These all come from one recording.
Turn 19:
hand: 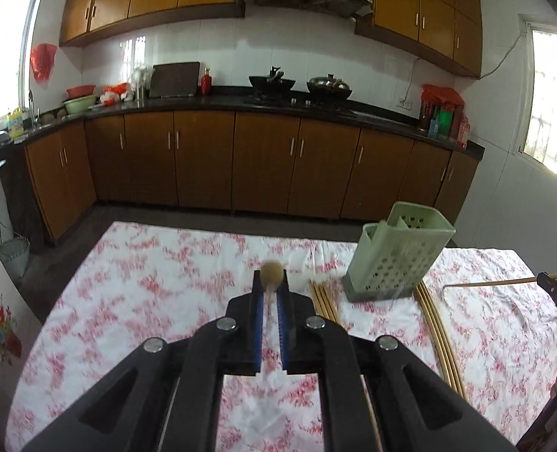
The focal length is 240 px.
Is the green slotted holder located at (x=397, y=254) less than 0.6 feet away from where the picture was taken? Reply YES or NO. NO.
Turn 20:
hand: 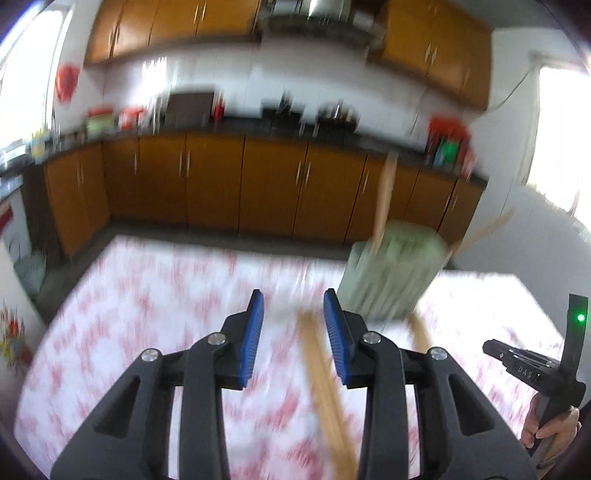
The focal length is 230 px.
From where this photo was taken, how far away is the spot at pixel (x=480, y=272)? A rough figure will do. I'd say 4 feet.
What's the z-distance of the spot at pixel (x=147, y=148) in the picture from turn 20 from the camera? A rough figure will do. It's roughly 4 feet from the lens.
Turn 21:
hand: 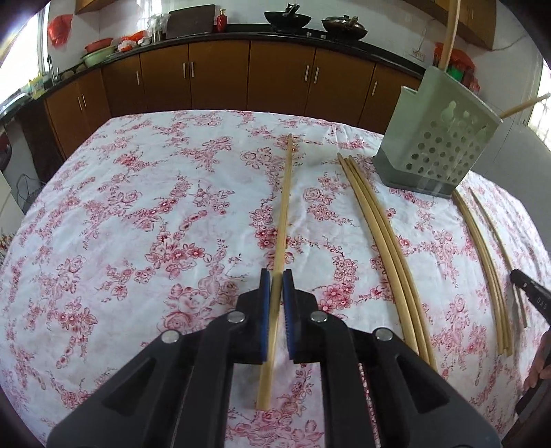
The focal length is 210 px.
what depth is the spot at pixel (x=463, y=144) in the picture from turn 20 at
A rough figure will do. About 5 feet from the camera.
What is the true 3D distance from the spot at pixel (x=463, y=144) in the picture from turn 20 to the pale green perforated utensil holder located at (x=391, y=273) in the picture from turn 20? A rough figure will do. Roughly 7 feet.
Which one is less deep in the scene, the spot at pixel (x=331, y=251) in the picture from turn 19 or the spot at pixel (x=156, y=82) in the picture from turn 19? The spot at pixel (x=331, y=251) in the picture from turn 19 is nearer.
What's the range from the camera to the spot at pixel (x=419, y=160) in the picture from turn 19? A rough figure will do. Its depth is about 4 feet.
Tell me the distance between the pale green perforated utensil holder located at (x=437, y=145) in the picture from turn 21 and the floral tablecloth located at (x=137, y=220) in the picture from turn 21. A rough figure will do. My estimate is 1 foot.
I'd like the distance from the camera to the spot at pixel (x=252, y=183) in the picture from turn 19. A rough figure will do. Looks like 5 feet.
